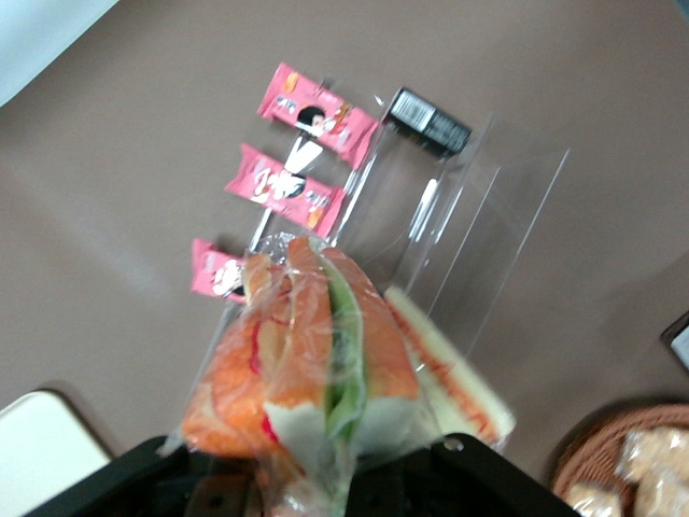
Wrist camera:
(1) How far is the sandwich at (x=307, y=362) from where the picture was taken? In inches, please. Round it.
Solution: About 4 inches
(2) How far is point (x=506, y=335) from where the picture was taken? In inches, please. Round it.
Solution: About 21 inches
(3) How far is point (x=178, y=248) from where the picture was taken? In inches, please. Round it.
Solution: About 20 inches
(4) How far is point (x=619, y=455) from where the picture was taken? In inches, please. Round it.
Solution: About 21 inches
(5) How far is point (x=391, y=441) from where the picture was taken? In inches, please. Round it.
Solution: About 4 inches
